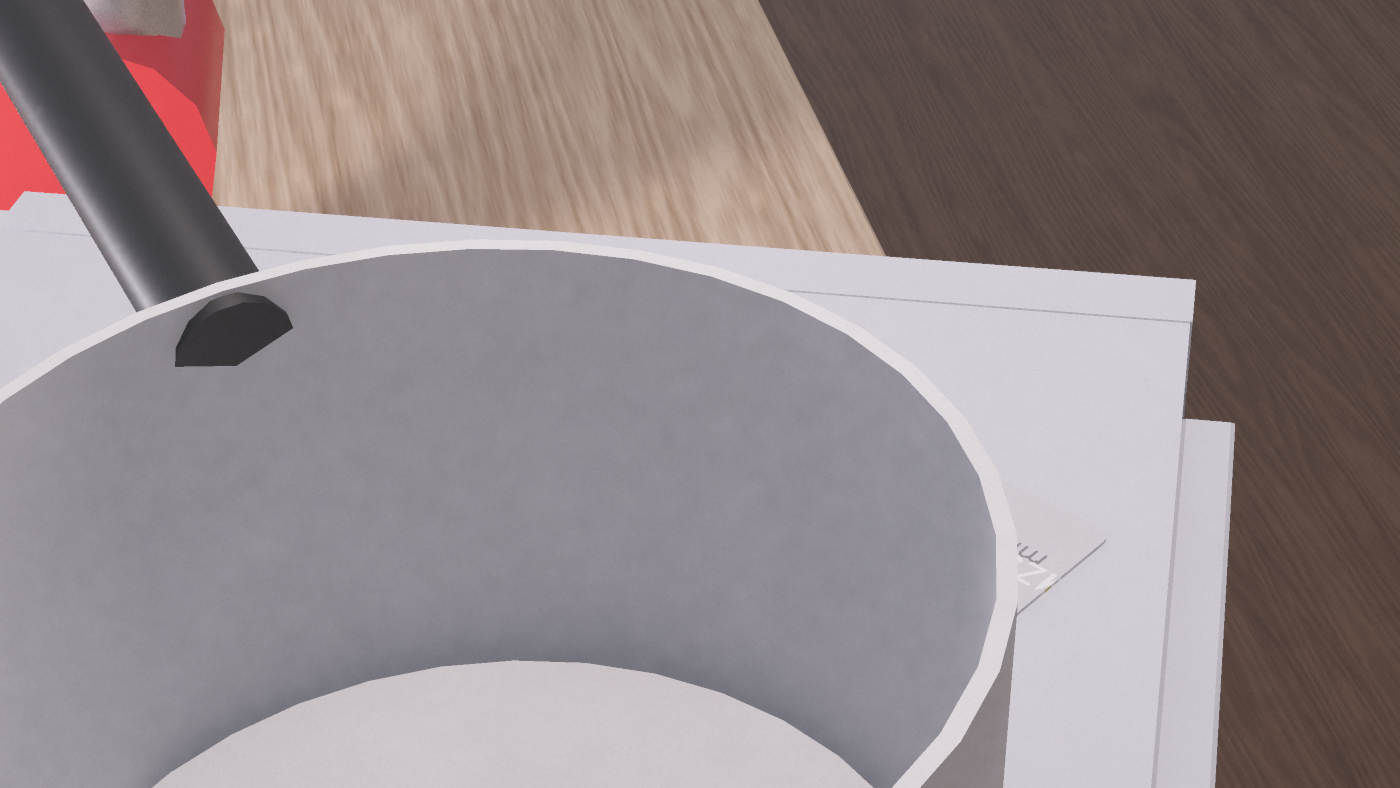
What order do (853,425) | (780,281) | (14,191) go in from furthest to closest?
(14,191)
(780,281)
(853,425)

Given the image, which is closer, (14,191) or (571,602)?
(571,602)

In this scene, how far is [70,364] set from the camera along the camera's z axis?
41.4cm

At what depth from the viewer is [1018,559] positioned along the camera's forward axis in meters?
0.510

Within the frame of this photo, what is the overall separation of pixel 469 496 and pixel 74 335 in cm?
16.7

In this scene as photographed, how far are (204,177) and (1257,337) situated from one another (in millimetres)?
1429

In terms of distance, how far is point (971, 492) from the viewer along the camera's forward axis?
0.383m

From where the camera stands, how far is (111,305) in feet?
1.971

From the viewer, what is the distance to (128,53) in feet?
3.383

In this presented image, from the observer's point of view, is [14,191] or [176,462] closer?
[176,462]

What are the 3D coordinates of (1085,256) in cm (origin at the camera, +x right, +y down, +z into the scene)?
(36.6, -13.1, 242.1)

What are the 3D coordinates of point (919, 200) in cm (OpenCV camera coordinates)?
(21.7, -19.1, 251.6)

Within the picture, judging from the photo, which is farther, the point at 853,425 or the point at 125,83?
the point at 125,83

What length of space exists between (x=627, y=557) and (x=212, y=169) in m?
0.633

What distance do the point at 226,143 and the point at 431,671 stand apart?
2.993ft

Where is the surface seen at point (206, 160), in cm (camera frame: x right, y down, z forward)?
(-20.4, -9.7, 105.6)

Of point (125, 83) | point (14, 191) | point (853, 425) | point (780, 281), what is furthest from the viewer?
point (14, 191)

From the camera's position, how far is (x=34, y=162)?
1.047 m

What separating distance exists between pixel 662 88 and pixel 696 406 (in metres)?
0.959

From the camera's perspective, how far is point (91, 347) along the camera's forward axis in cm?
41.6

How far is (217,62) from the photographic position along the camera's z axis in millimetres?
1109

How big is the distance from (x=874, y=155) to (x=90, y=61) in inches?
84.55

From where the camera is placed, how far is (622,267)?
43.2 cm
